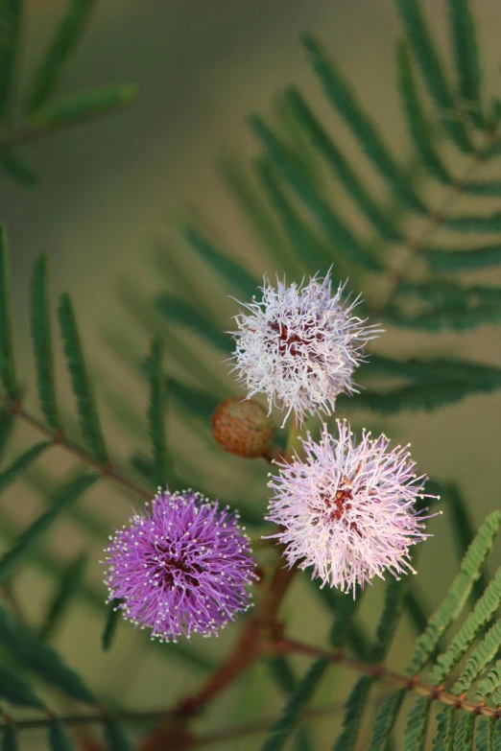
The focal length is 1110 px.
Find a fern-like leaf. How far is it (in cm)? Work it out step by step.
Position in the image: (42, 343)
Edge pixels: (38, 259), (54, 428)
Apparent size = √((54 − 38)² + (428 − 259)²) = 170 px
Physical size ≈ 2.3 cm
Depth = focal length × physical size / apparent size = 1110 × 2.3 / 170 = 15.0 cm
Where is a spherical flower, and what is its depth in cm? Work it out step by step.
Position in the image: (349, 508)
Edge pixels: (309, 435), (382, 577)
Apparent size = √((382 − 309)² + (577 − 435)²) = 160 px
Physical size ≈ 1.9 cm
Depth = focal length × physical size / apparent size = 1110 × 1.9 / 160 = 13.2 cm
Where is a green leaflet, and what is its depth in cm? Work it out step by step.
Position in the image: (361, 125)
Edge pixels: (301, 35), (420, 213)
Apparent size = √((420 − 301)² + (213 − 35)²) = 214 px
Physical size ≈ 3.2 cm
Depth = focal length × physical size / apparent size = 1110 × 3.2 / 214 = 16.6 cm
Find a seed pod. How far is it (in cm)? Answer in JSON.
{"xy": [242, 428], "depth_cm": 13.7}
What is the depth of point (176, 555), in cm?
13.4
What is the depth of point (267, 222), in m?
0.201
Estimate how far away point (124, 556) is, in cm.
13.5
